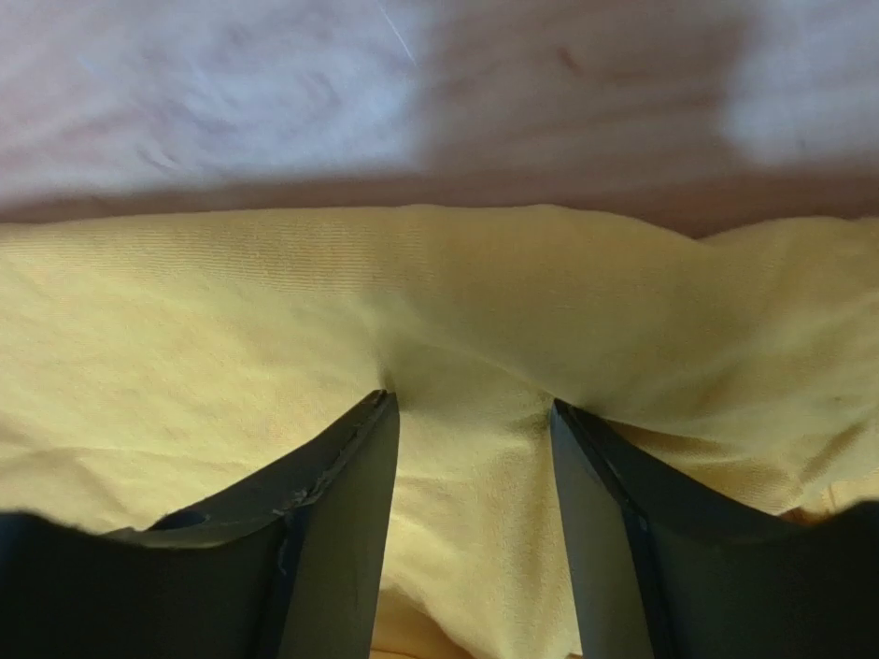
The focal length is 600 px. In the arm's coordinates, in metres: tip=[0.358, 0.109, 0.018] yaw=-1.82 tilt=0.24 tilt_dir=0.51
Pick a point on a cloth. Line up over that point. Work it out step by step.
Cloth: pixel (122, 353)
Going straight down, the gripper lands at: (471, 403)
Offset right in the picture ≈ -0.090 m
Offset up in the picture ≈ 0.008 m
Picture right, in the arm's axes = (cos(yaw), sin(yaw)) = (cos(-1.82), sin(-1.82)) = (-0.247, -0.969)
Picture up, in the arm's axes = (-sin(yaw), cos(yaw)) = (0.969, -0.247)
Move = offset right · picture right + offset up · picture up = -0.090 · (-0.247, -0.969) + 0.008 · (0.969, -0.247) = (0.030, 0.085) m
New position = tip + move = (0.358, 0.109) + (0.030, 0.085) = (0.388, 0.194) m
Length of the move = √(0.030² + 0.085²) = 0.090 m
Lined up already (within 0.02 m)? 0.090 ≥ 0.02, so no
